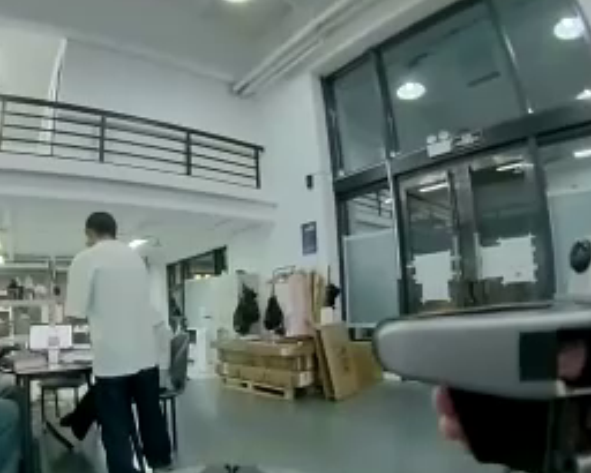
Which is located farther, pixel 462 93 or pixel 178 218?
pixel 178 218

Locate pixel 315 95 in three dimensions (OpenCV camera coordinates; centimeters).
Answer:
(32.9, -209.8, 523.5)

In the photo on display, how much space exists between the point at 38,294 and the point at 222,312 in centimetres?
294.1

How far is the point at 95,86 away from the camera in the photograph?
428.4 cm

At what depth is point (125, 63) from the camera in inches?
183.23

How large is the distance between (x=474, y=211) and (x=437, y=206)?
433 mm

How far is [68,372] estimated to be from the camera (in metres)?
1.360

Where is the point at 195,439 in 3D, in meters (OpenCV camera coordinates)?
(-0.708, 1.511, 2.230)

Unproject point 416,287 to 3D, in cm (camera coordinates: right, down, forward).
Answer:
(144.0, 56.7, 411.9)

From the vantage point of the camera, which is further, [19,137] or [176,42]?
[176,42]

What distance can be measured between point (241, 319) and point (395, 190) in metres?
2.818

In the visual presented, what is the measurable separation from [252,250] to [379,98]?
298.9 cm

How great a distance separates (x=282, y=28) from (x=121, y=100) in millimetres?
2759

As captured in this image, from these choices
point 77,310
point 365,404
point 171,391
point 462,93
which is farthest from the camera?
point 462,93

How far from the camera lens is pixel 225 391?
3.701 metres

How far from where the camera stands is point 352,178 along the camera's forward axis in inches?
192.70

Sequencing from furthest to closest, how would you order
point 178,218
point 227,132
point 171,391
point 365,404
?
point 227,132 → point 178,218 → point 365,404 → point 171,391

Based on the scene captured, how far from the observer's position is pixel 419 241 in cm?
416.8

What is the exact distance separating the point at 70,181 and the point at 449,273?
4.356 m

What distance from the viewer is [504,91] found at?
3630mm

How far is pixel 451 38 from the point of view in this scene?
161.48 inches

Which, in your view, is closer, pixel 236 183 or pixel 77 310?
pixel 77 310

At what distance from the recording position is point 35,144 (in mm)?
3522
